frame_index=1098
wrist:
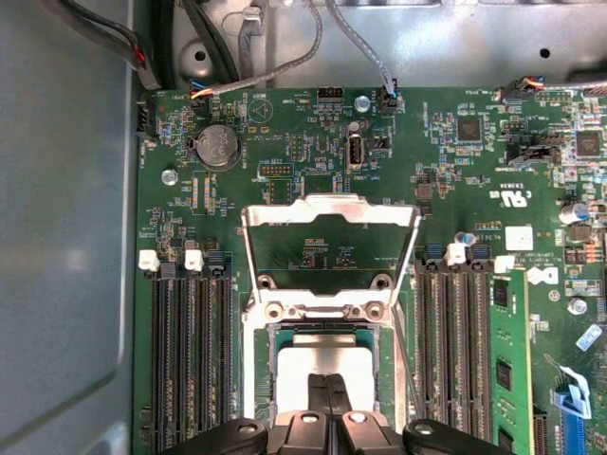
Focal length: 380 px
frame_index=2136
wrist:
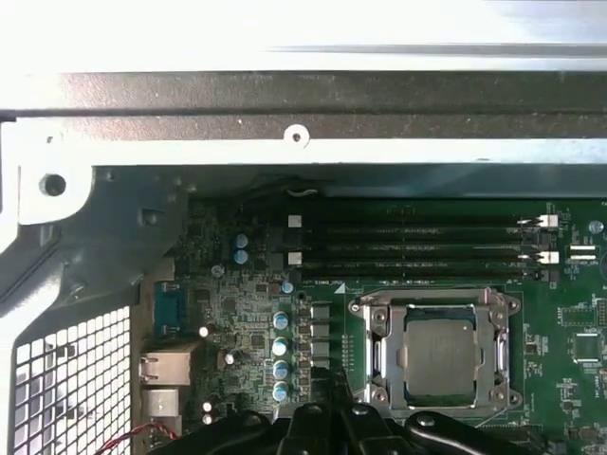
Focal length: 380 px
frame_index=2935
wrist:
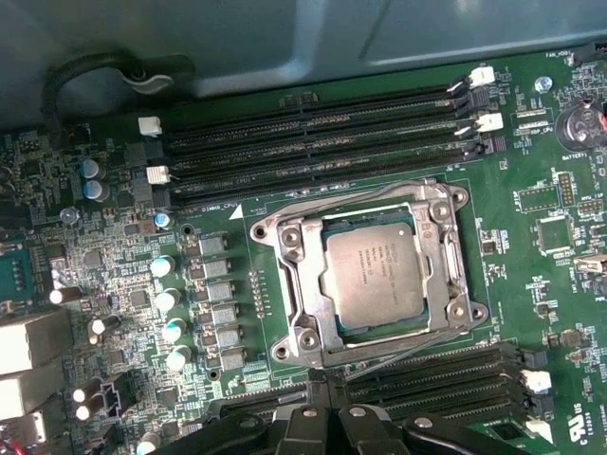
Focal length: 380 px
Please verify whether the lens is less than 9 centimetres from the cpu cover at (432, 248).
no

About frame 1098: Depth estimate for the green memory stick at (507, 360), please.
15.7 centimetres

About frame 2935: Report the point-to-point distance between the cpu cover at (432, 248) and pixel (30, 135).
18.6 centimetres

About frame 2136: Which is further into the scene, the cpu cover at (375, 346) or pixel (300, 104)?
the cpu cover at (375, 346)

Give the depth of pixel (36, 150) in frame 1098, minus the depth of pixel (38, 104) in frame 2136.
4.5 centimetres

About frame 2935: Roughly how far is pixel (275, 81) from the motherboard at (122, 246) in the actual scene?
10.1 centimetres

